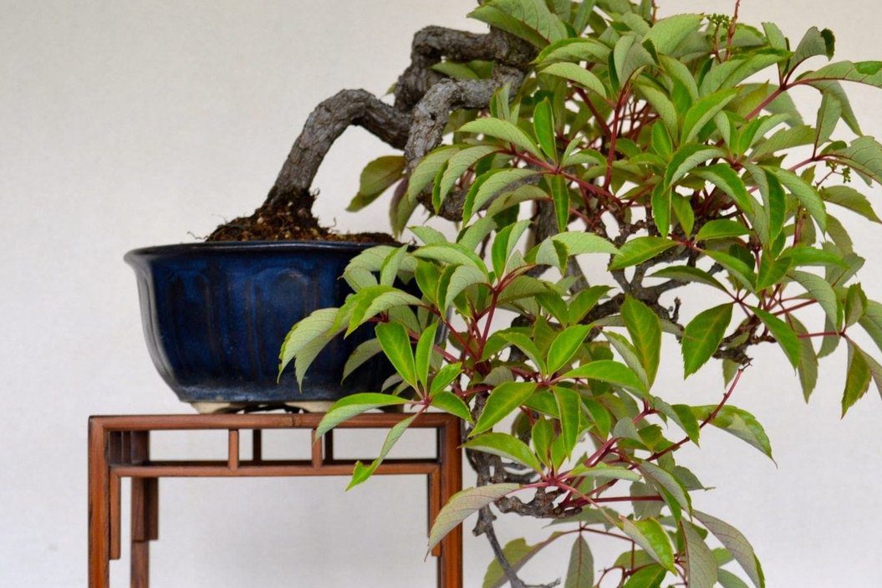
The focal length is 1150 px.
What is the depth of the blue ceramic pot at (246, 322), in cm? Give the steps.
Edge pixels: (142, 327), (373, 324)
Physical span ~ 22.5 cm
Apparent span = sqrt((373 - 142)**2 + (327 - 324)**2) = 231 px
Distance from the camera = focal length * physical span / apparent span = 1150 * 22.5 / 231 = 112.0 cm
